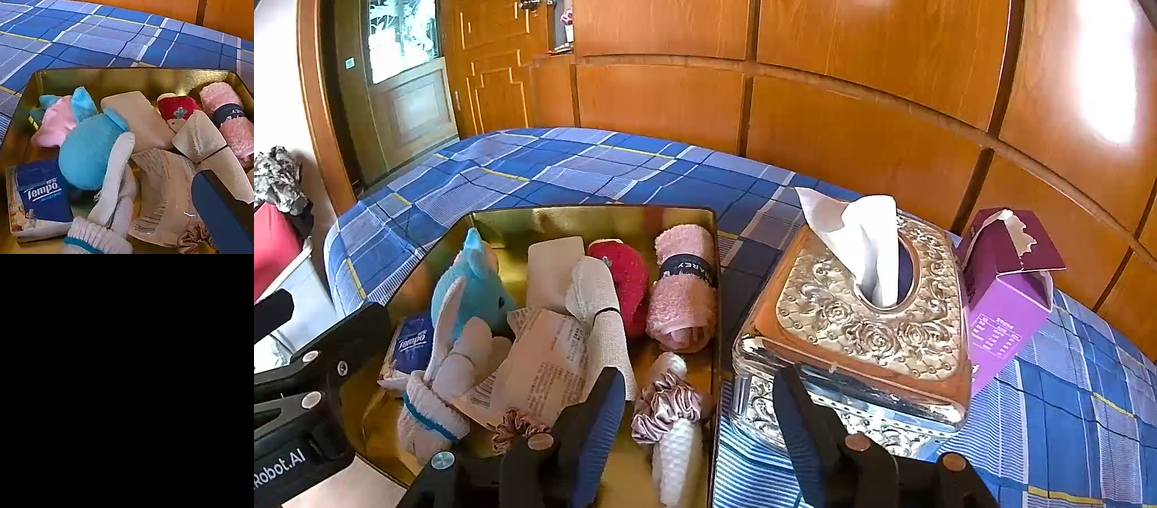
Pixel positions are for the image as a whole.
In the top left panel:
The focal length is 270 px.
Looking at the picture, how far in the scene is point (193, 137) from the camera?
26.2cm

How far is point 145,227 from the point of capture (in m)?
0.208

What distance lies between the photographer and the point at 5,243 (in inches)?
8.20

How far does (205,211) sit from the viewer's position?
0.097 metres

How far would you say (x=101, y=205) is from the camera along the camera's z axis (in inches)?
7.76

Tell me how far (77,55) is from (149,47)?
0.443ft

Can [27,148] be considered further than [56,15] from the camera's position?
No

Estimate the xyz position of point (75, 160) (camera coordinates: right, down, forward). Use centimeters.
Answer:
(-4.3, 2.9, 22.0)

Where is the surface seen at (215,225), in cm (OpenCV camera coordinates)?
(3.3, 3.6, 8.8)

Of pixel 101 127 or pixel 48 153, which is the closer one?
pixel 101 127

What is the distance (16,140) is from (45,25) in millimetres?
373

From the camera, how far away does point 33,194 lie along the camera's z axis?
215mm

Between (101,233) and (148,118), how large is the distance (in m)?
0.166

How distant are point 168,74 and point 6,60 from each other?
29.1cm

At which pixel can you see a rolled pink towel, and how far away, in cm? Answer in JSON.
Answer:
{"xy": [234, 124], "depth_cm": 29.2}

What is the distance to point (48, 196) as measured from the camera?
8.47 inches

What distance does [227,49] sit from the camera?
1.646 feet

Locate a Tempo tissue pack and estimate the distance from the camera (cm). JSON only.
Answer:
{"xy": [42, 195], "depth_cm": 21.6}

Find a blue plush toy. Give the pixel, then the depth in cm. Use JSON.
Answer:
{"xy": [90, 149], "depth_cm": 21.8}

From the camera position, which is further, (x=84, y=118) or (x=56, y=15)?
(x=56, y=15)
